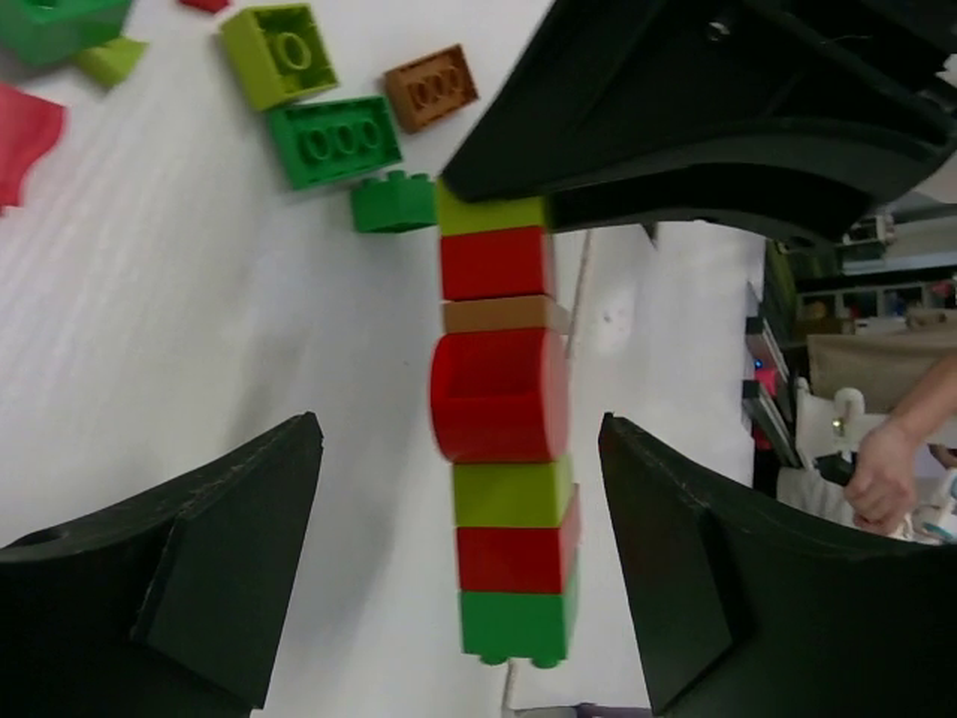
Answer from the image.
Q: Putting the long green brick at (506, 627) and the green curved brick at (45, 30) in a lunchbox without changing their sideways order in the image, on which side does the long green brick at (506, 627) end up: right or left?
[a] left
[b] right
A: b
Q: If the yellow-green brick at (459, 217) stays put and the green curved brick at (45, 30) is nudged so they separate, which way is the green curved brick at (45, 30) nudged, left or right, as the camera sees it?
[a] left
[b] right
A: a
